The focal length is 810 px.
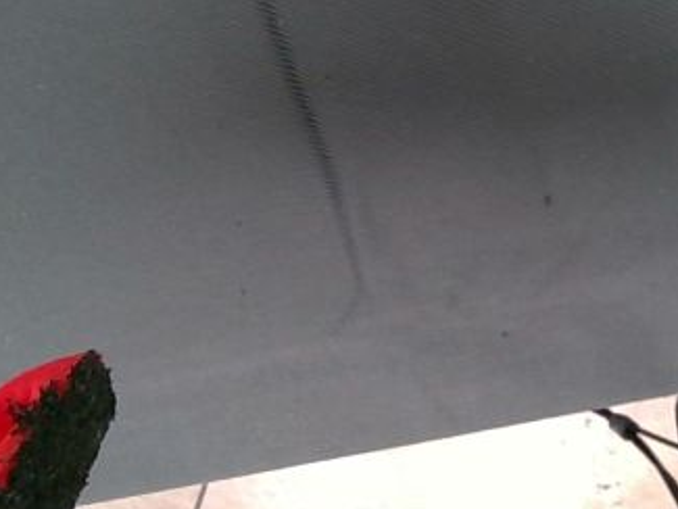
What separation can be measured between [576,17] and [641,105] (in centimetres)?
2.7

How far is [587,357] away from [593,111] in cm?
8.0

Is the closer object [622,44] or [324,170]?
[622,44]

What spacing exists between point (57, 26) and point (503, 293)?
11.9 centimetres

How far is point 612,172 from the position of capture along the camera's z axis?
181 mm

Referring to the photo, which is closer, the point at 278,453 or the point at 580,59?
the point at 580,59

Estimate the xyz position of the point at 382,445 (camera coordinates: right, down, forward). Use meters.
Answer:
(0.014, 0.057, 0.246)

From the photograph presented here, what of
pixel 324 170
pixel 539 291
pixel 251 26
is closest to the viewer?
pixel 251 26

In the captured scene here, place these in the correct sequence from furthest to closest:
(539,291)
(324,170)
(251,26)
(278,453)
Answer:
1. (278,453)
2. (539,291)
3. (324,170)
4. (251,26)

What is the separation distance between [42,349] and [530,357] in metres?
0.128

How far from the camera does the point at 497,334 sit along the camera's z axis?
21.6 centimetres

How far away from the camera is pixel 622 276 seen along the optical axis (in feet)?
0.664

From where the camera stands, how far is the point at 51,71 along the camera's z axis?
0.166 meters

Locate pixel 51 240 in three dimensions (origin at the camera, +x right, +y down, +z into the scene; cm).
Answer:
(-6.5, -0.3, 19.4)

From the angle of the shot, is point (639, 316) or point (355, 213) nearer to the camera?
point (355, 213)

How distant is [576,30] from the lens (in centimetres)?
15.8

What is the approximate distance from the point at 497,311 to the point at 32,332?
117 millimetres

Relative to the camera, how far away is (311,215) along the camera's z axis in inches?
7.45

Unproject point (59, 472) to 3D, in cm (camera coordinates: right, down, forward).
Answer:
(-2.8, 2.2, 8.9)

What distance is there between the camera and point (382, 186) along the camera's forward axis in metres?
0.184

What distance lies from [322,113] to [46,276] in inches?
3.11

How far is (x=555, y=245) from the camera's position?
19.6cm

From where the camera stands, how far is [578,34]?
0.521 ft
